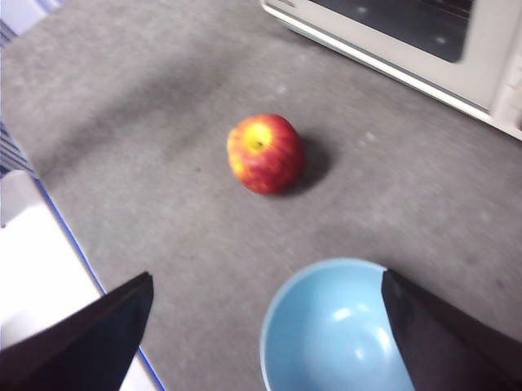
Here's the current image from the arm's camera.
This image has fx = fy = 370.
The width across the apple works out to 7 cm.
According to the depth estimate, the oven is 31 cm from the camera.
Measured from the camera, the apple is 33 cm away.
